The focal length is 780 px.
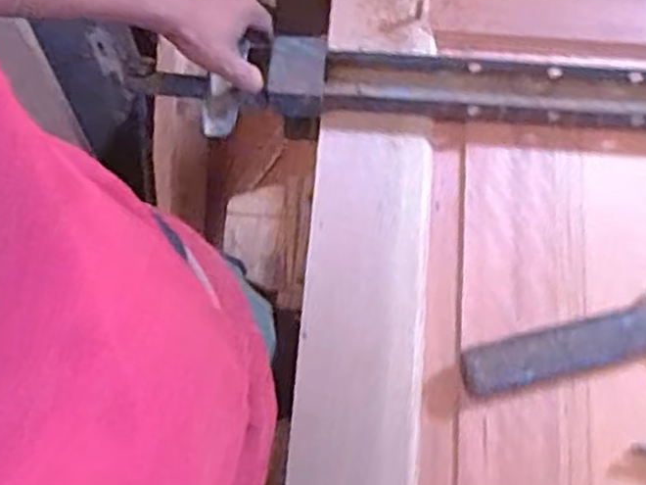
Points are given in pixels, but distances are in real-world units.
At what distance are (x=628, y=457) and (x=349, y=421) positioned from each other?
0.788 feet

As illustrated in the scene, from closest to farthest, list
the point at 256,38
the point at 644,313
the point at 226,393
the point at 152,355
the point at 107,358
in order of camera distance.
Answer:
the point at 107,358 < the point at 152,355 < the point at 226,393 < the point at 644,313 < the point at 256,38

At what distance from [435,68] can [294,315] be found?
279mm

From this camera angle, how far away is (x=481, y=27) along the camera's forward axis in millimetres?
803

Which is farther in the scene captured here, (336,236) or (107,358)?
(336,236)

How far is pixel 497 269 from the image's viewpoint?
723 millimetres

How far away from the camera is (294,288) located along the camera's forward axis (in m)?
0.759

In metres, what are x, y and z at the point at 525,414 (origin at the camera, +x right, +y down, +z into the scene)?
(0.177, 0.150, 0.685)

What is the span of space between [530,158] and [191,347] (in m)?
0.473

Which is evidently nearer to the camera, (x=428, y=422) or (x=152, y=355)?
(x=152, y=355)

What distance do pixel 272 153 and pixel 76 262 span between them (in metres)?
0.966

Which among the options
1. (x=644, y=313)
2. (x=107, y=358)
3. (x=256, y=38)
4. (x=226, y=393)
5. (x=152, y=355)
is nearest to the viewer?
(x=107, y=358)

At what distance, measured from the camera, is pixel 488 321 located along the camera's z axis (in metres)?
0.703

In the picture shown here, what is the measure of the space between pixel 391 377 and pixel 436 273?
106mm

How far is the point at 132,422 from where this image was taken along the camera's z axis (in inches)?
13.23

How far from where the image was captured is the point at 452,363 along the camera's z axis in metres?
0.699

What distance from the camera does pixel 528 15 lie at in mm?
797

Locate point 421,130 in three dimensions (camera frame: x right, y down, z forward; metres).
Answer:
(0.098, -0.111, 0.769)

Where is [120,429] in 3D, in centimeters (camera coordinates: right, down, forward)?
(-8.3, 7.7, 32.8)

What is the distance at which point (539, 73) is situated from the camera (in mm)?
765

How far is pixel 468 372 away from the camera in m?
0.674

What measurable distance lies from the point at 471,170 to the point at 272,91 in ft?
0.678

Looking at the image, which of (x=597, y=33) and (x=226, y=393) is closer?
(x=226, y=393)
